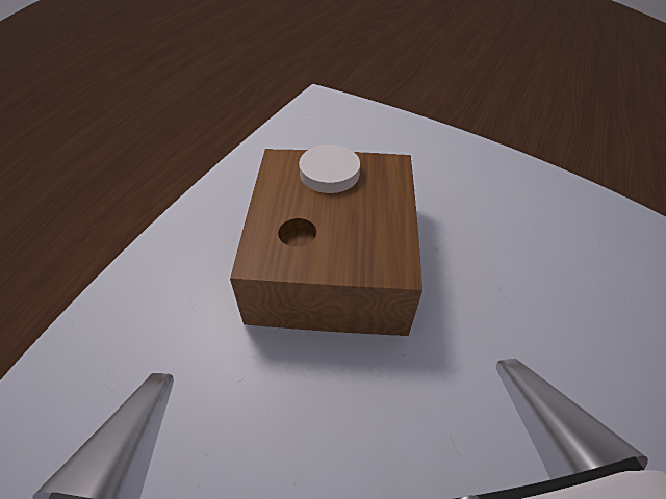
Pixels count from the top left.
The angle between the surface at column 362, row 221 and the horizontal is 0°.
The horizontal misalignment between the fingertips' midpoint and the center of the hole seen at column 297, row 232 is 15.4 cm.
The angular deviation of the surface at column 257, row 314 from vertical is 0°.
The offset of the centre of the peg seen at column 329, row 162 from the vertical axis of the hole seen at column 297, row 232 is 6.6 cm.
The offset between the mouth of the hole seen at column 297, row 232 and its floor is 1.3 cm.
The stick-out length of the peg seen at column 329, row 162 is 1.1 cm.
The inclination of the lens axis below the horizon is 50°.
